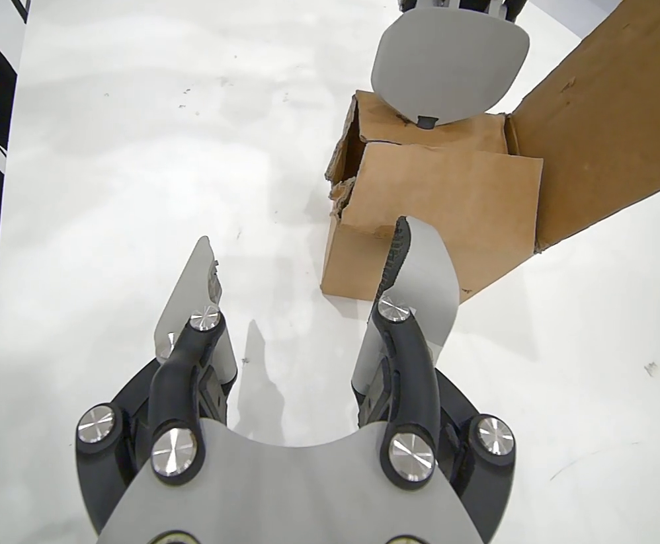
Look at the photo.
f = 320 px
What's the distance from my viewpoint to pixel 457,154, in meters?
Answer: 0.138 m
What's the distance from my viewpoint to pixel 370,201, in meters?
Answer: 0.134 m
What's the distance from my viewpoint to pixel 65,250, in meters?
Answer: 0.195 m
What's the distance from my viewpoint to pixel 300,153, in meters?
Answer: 0.241 m
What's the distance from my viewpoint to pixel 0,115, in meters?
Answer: 0.577 m
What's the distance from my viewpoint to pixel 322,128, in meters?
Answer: 0.252 m
